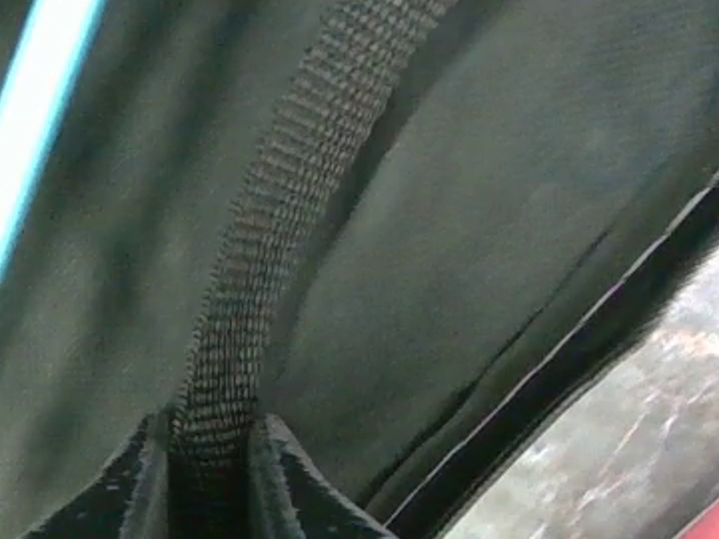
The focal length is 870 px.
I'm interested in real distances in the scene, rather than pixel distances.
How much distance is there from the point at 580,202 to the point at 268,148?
60mm

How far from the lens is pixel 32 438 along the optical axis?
15.4 centimetres

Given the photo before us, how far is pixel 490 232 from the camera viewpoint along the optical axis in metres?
0.170

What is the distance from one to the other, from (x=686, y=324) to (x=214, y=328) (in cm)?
8.4

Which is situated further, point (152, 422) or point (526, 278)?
point (526, 278)

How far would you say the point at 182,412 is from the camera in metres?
0.144

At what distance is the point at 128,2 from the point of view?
0.500ft

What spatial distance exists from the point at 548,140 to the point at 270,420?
0.254ft

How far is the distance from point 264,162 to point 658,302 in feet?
0.248

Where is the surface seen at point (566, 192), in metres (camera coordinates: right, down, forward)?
(0.038, -0.014, 0.173)

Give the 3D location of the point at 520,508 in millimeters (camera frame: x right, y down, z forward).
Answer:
(29, 44, 160)

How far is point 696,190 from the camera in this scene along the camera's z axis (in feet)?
0.576

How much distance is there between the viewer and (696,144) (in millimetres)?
176

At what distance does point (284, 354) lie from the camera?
16.2cm

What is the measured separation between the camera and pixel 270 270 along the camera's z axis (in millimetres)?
159

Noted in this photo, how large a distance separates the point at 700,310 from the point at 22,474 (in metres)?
0.128

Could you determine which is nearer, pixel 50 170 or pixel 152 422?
pixel 152 422

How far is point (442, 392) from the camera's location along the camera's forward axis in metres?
0.166

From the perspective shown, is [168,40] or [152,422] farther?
[168,40]

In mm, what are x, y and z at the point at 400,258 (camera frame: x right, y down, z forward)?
(7, -2, 166)
